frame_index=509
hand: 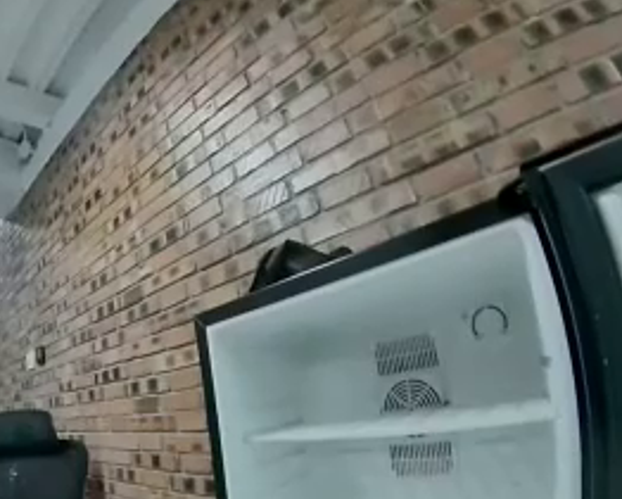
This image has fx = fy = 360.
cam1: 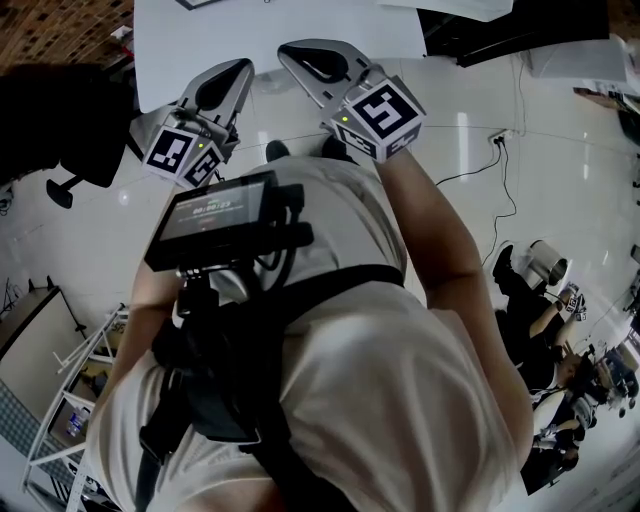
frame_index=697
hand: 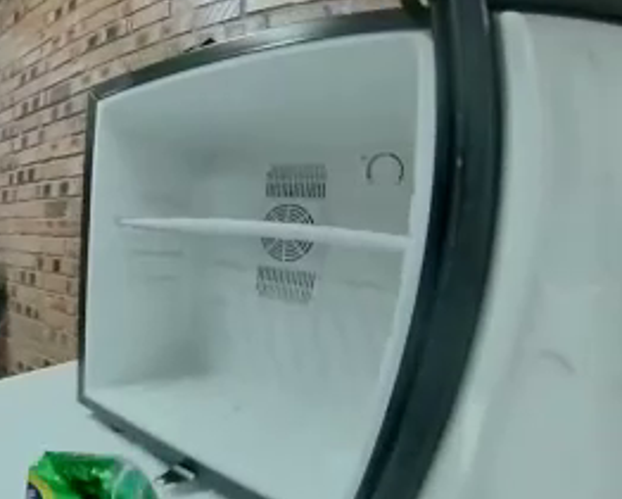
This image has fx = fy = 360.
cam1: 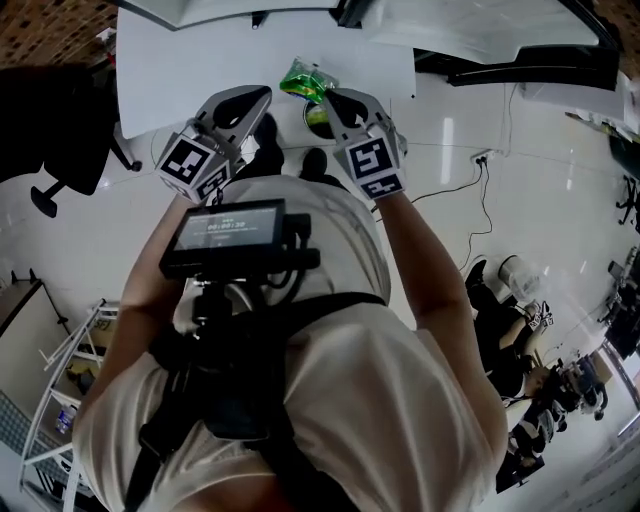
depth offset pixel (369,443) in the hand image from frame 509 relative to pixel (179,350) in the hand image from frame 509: -402 millimeters
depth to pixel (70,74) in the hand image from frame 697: 885 millimeters
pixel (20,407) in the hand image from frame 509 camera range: 1380 millimeters
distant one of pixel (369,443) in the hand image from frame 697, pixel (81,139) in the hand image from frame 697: pixel (81,139) in the hand image from frame 697
